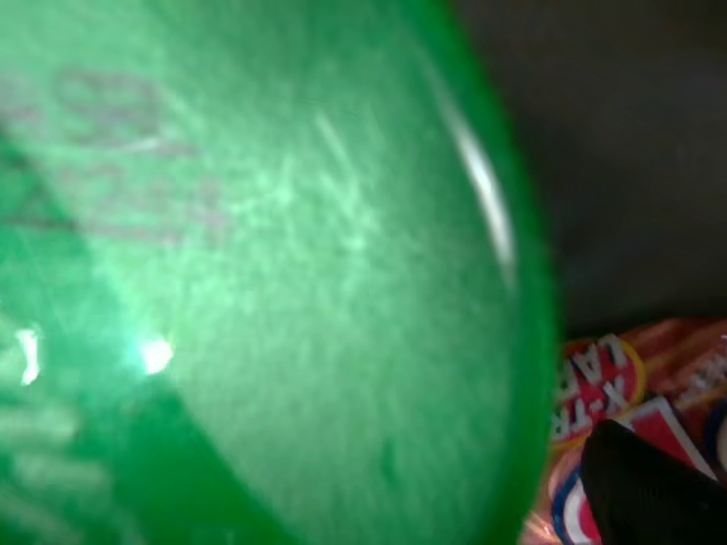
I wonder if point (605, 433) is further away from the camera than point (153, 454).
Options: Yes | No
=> No
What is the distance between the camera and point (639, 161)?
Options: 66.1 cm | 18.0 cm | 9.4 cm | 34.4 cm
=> 9.4 cm
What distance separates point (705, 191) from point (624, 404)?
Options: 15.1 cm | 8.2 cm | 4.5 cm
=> 4.5 cm
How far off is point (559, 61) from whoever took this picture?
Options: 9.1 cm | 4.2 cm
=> 9.1 cm
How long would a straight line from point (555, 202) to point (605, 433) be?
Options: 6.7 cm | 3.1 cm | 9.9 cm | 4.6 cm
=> 4.6 cm
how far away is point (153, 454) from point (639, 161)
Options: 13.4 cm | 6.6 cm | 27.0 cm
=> 13.4 cm
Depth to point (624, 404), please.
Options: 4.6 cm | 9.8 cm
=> 9.8 cm
